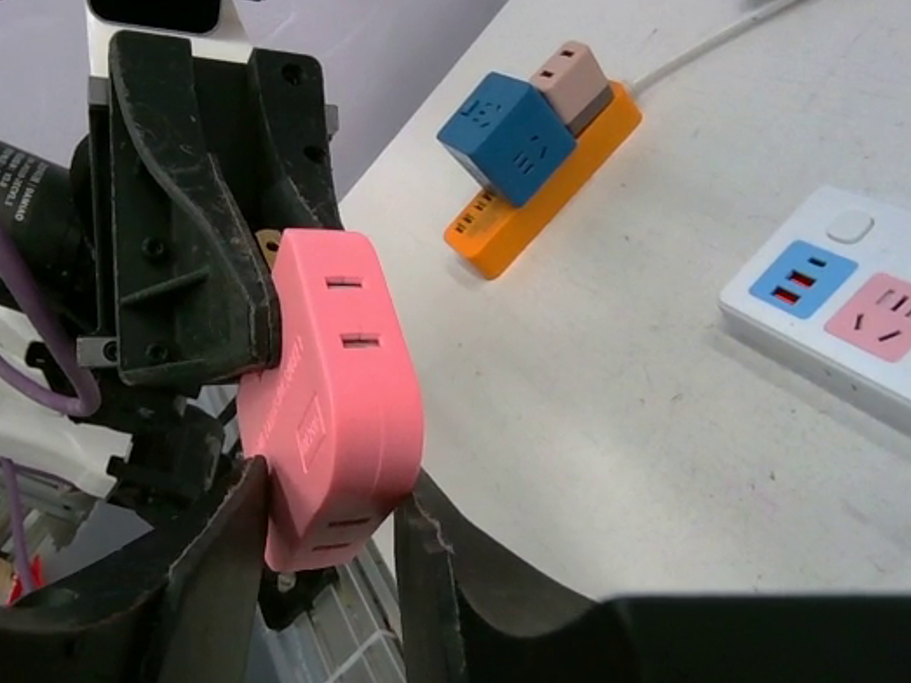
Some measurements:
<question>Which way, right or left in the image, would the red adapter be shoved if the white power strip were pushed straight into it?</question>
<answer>Left</answer>
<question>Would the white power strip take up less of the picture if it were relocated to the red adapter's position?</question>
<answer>No</answer>
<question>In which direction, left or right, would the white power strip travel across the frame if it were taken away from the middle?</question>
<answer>Right</answer>
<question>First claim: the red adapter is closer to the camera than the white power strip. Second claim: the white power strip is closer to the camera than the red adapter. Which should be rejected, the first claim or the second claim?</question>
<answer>The second claim</answer>
